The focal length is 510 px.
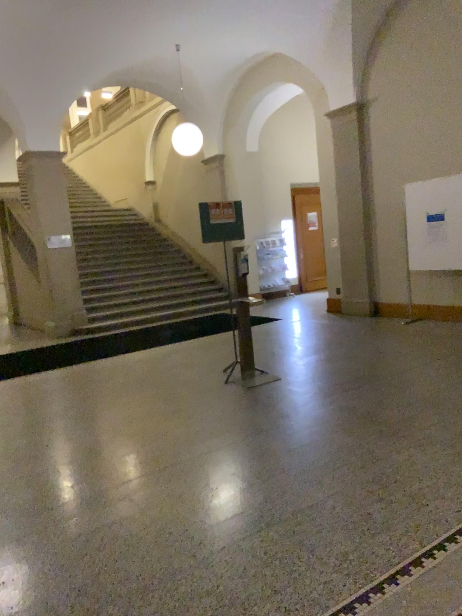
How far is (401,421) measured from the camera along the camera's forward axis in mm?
3621

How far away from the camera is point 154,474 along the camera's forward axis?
318 cm

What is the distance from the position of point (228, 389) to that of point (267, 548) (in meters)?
2.55

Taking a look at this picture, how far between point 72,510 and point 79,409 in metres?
1.95

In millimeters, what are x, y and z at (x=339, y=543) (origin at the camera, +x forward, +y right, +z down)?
(2275, 484, 1074)

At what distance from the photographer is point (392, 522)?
241 cm

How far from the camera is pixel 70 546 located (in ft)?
8.09

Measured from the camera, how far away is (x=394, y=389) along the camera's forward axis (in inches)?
168

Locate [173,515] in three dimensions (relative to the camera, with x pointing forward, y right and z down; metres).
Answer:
(2.67, -0.29, 1.11)

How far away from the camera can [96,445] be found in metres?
3.75

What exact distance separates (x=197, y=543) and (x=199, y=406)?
2.06 meters

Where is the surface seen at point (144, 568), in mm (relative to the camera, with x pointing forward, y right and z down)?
(2238, -373, 1162)

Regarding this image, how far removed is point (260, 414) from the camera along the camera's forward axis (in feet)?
13.4

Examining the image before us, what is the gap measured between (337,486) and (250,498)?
479mm

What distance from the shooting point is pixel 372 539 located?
2.29 meters

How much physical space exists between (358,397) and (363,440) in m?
0.87

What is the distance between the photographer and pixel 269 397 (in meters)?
4.48
